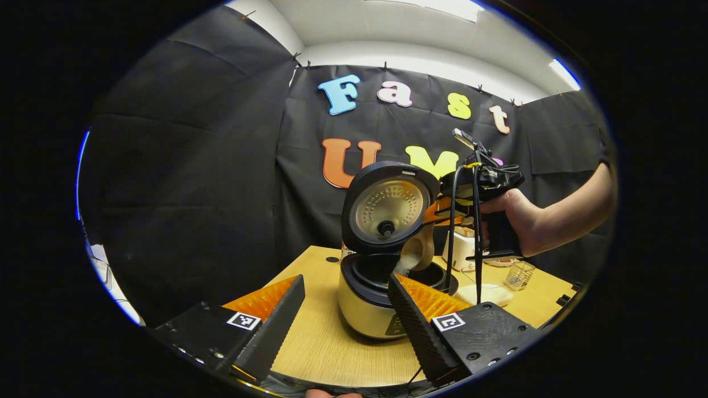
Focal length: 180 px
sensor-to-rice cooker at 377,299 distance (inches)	9
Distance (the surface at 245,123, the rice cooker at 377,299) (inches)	35
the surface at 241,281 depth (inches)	27
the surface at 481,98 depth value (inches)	34
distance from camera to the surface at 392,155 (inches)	36
